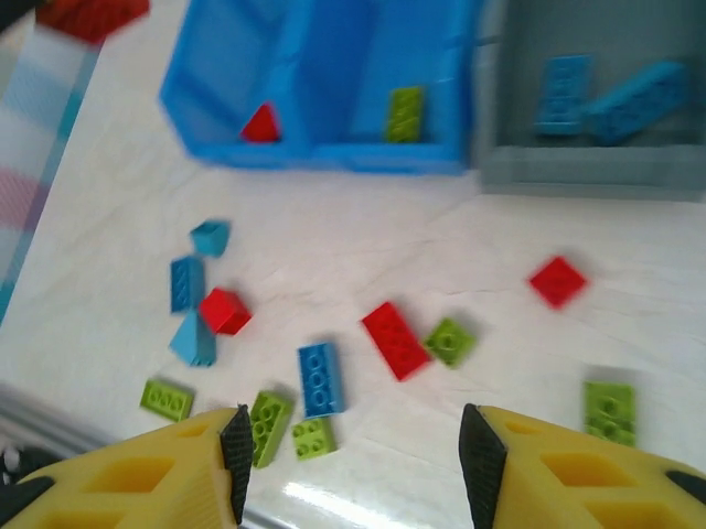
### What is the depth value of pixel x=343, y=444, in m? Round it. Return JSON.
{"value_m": 0.39}

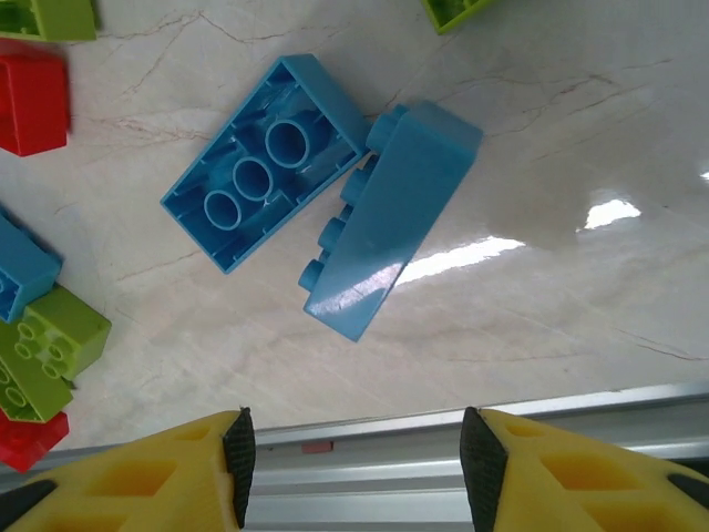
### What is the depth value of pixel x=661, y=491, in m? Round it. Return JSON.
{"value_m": 0.06}

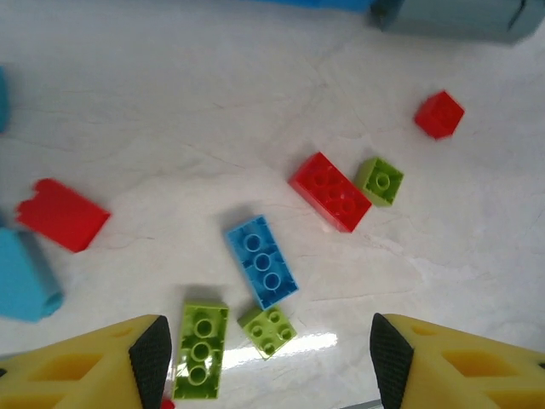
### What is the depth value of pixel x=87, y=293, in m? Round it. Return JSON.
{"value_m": 0.23}

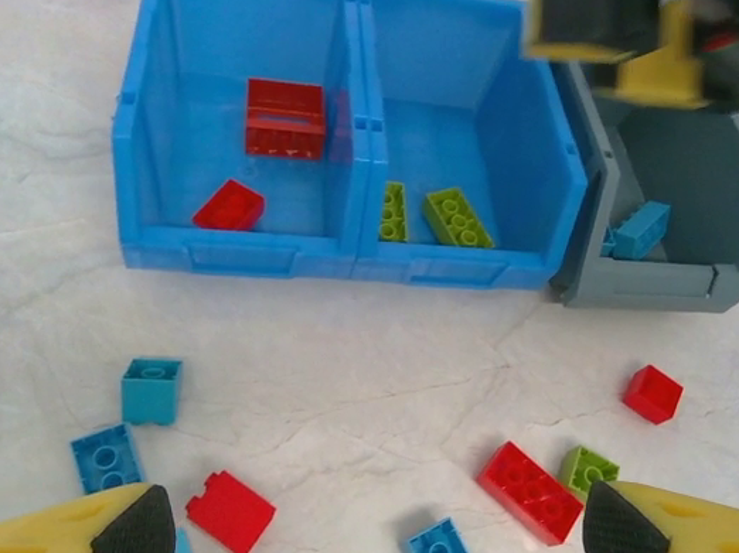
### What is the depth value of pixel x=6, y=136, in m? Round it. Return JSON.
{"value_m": 0.44}

